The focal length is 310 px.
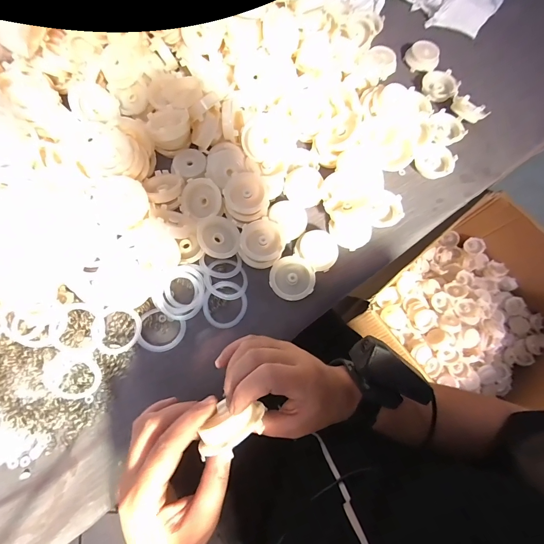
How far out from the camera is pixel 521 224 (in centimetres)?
78.8

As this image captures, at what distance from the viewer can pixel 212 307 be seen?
14.41 inches

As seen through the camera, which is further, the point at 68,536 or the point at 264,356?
the point at 68,536

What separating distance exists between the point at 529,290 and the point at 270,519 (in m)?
0.930

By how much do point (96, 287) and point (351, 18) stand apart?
54.8 cm

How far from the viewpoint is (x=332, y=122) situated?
42.4 centimetres

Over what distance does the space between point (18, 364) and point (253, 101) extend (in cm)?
43.6

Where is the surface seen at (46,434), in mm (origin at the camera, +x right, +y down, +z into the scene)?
(-237, 171, 325)

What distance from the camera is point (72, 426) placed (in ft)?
1.082

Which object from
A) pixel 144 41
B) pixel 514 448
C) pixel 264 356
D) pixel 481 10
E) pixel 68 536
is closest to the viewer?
pixel 264 356

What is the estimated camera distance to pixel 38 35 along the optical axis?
40.0cm

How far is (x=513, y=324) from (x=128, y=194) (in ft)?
3.494

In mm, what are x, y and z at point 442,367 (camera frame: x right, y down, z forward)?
(426, 237, 770)

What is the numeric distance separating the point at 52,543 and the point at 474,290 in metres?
0.957

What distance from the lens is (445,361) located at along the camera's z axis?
0.765 m

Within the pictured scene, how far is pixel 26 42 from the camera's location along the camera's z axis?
0.382 metres

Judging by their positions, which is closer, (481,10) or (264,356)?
(264,356)

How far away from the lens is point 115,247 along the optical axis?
37.0 cm

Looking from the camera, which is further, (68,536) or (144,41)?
(144,41)

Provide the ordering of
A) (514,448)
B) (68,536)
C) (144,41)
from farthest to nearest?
(144,41)
(68,536)
(514,448)

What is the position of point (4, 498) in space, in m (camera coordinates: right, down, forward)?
(-0.270, 0.228, 0.311)

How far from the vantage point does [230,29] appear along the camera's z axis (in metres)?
0.398

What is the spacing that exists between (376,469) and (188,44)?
0.568 m
